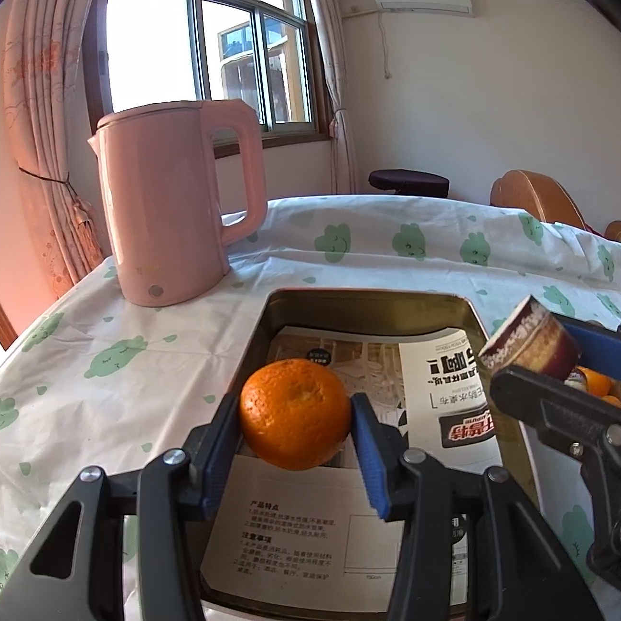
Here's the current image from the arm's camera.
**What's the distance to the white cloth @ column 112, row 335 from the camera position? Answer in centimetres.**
26.1 cm

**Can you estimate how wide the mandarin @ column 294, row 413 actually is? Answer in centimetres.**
4.1 cm

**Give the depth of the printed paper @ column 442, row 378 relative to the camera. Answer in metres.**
0.184 m

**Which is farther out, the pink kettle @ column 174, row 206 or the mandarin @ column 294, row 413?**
The pink kettle

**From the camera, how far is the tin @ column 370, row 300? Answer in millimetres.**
213 mm

